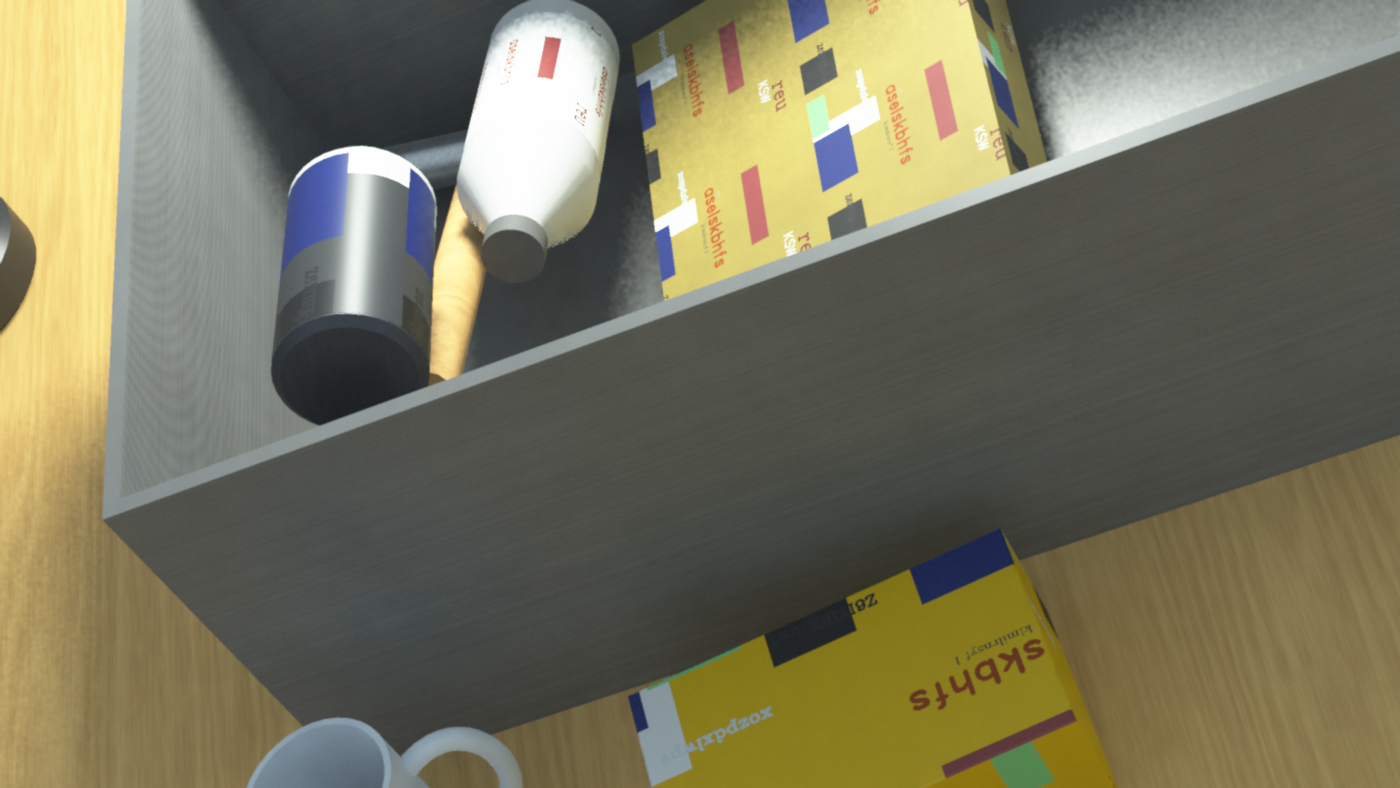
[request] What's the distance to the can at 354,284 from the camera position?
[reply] about 120 centimeters
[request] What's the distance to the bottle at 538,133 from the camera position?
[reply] about 136 centimeters
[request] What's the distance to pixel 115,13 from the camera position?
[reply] about 178 centimeters
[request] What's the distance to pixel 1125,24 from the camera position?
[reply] about 143 centimeters
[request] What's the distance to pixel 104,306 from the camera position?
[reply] about 162 centimeters
